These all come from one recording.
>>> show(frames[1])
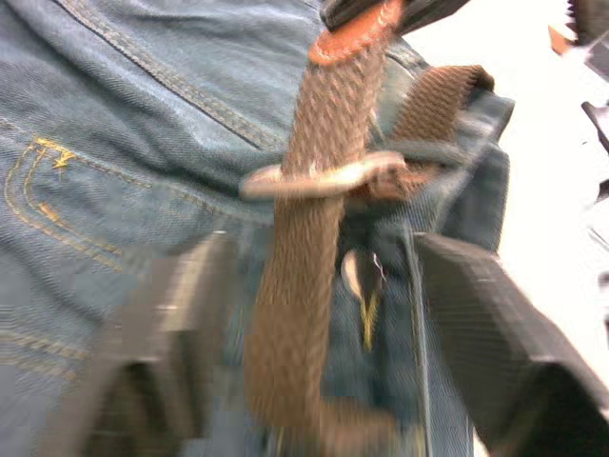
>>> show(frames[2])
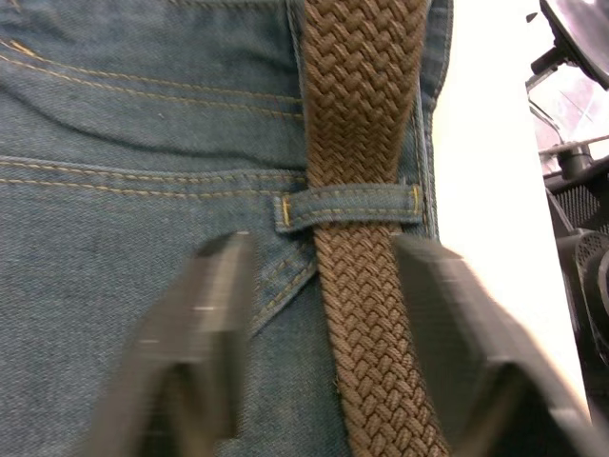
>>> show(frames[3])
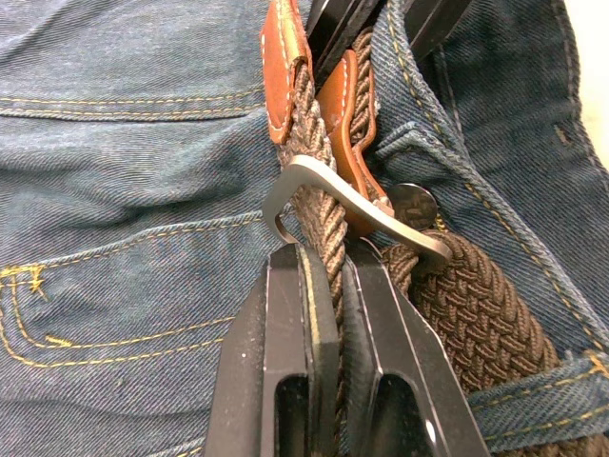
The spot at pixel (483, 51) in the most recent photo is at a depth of 107mm.
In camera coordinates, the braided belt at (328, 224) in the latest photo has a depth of 79mm.
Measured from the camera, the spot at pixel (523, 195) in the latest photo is 103mm away.
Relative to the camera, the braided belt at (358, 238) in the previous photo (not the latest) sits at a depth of 123mm.
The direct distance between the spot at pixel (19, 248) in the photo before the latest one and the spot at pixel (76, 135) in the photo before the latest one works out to 40mm.
